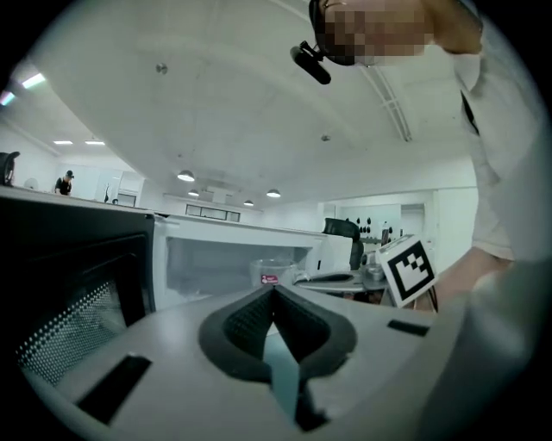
<question>What's the depth to pixel column 223, row 105 (centimetres)? No need to be exact.</question>
<answer>218 centimetres</answer>
<question>Please tell me whether pixel column 374, row 183 or pixel column 216, row 110 is farther from the camera.</question>
<answer>pixel column 374, row 183</answer>
<question>How far does the camera sit from pixel column 369, row 178 (centimetres)? No need to be exact.</question>
<answer>292 centimetres</answer>
<question>Which of pixel column 349, row 253 and pixel column 341, row 135 is the camera farther from?</question>
<answer>pixel column 341, row 135</answer>
<question>Determine whether pixel column 297, row 148 is positioned at a distance of less than 200 centimetres from the camera.</question>
<answer>no</answer>
<question>How much distance lies between pixel column 223, row 105 and pixel column 216, row 110, point to point (centimetres)? No need to be exact.</question>
<answer>24 centimetres</answer>
